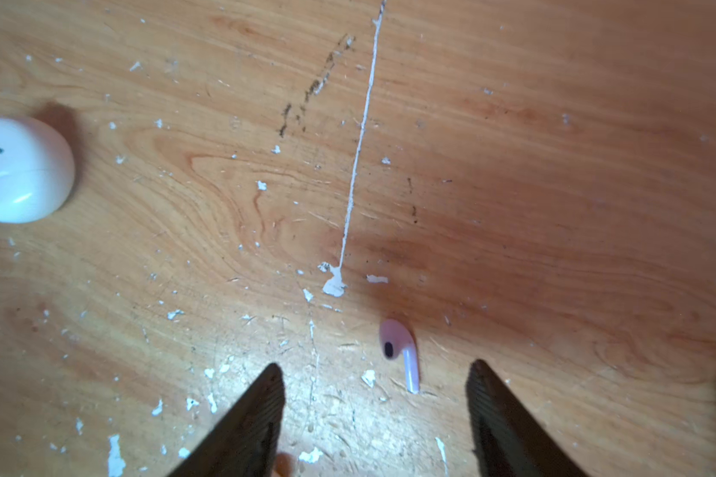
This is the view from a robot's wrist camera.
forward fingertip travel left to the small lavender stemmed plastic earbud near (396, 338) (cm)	3.0
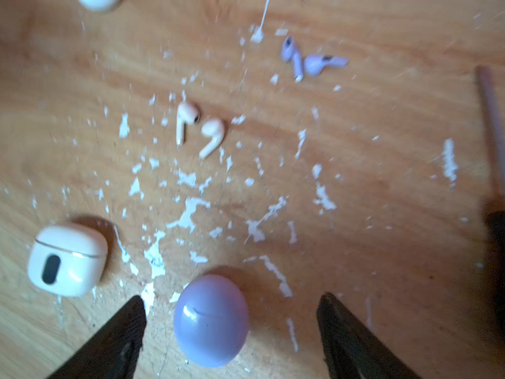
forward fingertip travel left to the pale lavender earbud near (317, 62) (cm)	12.6
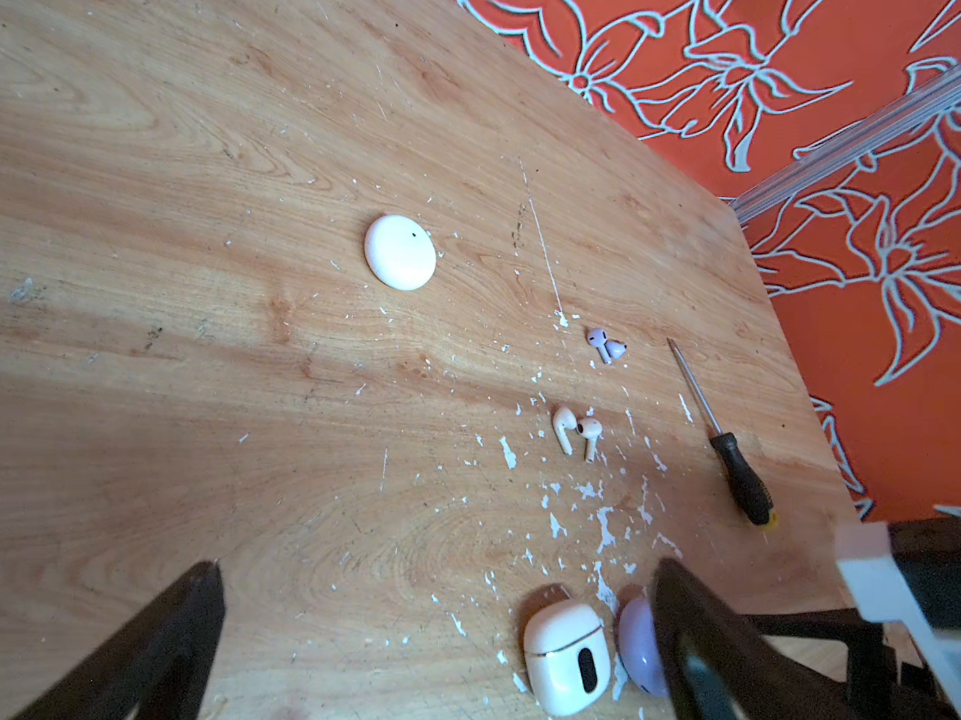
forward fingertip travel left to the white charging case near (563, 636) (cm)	8.0
